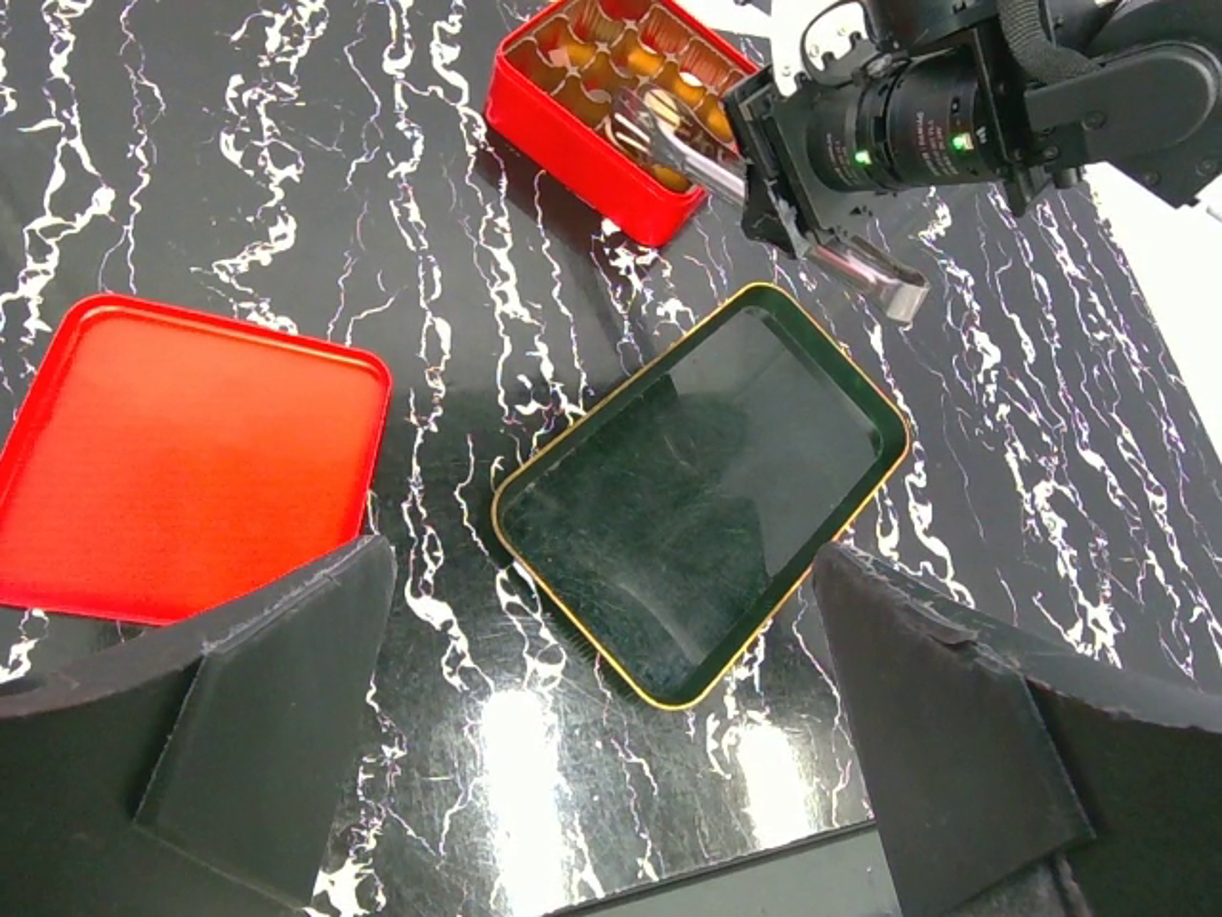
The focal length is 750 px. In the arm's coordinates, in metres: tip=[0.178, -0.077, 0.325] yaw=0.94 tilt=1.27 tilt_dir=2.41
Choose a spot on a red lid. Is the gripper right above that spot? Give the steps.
Red lid: at (188, 457)
Where the gripper would land: (434, 695)
Error right in the picture ≈ -0.155 m
Error up in the picture ≈ 0.126 m
Picture right, in the arm's axes = (cos(yaw), sin(yaw)) = (cos(0.94), sin(0.94)) = (0.590, 0.808)
Picture up, in the arm's axes = (-sin(yaw), cos(yaw)) = (-0.808, 0.590)
Move = error right · picture right + error up · picture up = -0.155 · (0.590, 0.808) + 0.126 · (-0.808, 0.590) = (-0.193, -0.051) m
New position = tip + move = (0.178, -0.077) + (-0.193, -0.051) = (-0.015, -0.128) m
Length of the move = √((-0.193)² + (-0.051)²) = 0.200 m
Lined up (within 0.02 m)? 0.200 ≥ 0.02, so no
